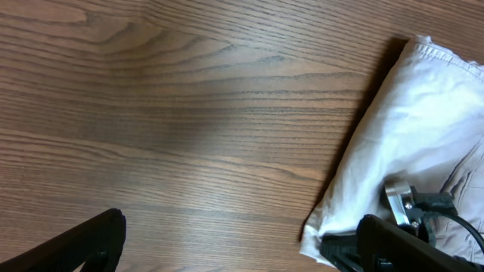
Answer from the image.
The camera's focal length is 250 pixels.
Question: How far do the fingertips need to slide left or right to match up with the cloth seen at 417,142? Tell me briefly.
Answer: From here, 195 mm to the right.

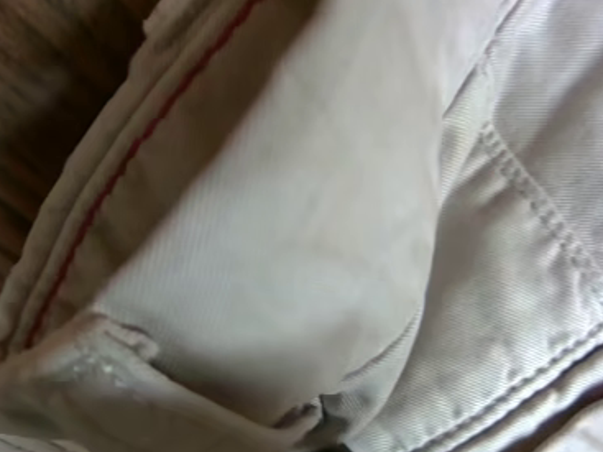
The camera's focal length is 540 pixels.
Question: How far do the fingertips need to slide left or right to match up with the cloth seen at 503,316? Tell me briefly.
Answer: From here, 59 mm to the right.

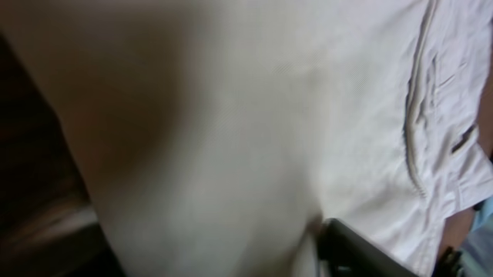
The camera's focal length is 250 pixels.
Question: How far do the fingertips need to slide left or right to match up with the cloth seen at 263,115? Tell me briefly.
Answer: From here, 7 mm to the right.

